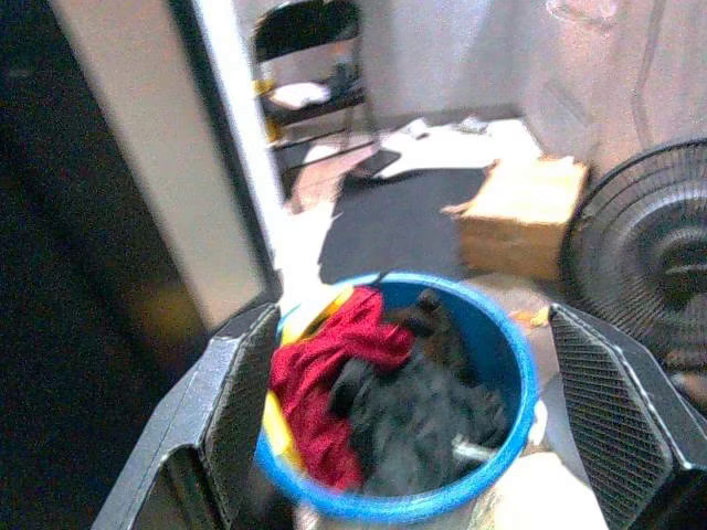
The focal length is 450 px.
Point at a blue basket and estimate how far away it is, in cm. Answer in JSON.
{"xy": [499, 352], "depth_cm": 52.5}
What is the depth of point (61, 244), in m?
0.29
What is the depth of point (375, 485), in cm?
47.7
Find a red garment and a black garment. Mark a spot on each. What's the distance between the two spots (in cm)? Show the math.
Red garment: at (305, 370), depth: about 48.2 cm
Black garment: at (409, 413), depth: about 53.9 cm
Difference in the image plane: about 13.4 cm
Depth difference = 53.9 - 48.2 = 5.7 cm
Straight-line distance = sqrt(difference in the image plane^2 + depth difference^2) = sqrt(13.4^2 + 5.7^2) = 14.6 cm
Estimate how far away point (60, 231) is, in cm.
29.4
